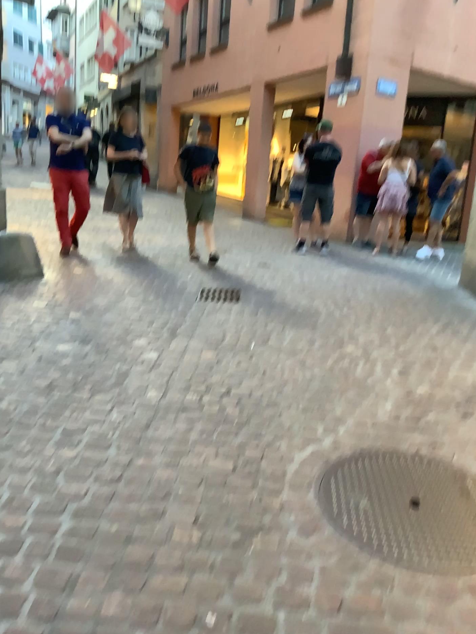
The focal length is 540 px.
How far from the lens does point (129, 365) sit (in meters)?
3.12

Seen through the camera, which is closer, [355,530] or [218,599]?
[218,599]

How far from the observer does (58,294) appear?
4.36 meters

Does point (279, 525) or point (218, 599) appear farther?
point (279, 525)

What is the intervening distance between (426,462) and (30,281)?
3.62 meters

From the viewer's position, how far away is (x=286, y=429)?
2.51 m

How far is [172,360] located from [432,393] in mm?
1497

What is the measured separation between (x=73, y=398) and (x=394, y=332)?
95.4 inches

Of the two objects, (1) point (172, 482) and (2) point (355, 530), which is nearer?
(2) point (355, 530)

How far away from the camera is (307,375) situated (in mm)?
3148

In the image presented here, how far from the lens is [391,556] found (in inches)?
67.8

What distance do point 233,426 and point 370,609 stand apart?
1118mm

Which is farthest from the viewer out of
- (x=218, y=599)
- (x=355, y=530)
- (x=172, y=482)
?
(x=172, y=482)

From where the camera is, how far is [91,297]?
4377mm

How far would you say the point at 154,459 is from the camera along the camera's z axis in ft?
7.23

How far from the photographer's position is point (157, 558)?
5.48ft

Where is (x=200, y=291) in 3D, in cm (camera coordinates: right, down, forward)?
(-34, -23, 493)

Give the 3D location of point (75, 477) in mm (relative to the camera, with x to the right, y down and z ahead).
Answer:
(-610, 605, 2042)

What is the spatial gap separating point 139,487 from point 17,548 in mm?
469

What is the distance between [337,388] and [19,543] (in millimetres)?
1808

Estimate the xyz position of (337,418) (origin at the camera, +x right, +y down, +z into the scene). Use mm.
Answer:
(485, 496, 2634)

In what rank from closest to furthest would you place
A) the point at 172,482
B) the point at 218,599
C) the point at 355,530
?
the point at 218,599 → the point at 355,530 → the point at 172,482

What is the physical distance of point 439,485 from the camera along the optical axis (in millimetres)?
2128
